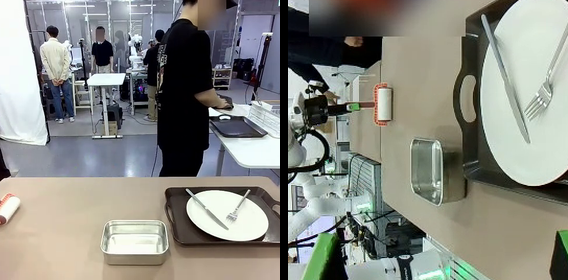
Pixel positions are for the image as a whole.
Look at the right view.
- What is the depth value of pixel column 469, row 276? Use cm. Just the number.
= 103.7
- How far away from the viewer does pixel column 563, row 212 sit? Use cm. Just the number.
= 46.6
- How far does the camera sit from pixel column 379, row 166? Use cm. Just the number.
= 225.7
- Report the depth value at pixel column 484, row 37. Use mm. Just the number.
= 631
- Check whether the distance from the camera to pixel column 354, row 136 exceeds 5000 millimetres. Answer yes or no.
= No.
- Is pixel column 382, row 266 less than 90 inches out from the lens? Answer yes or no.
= Yes.
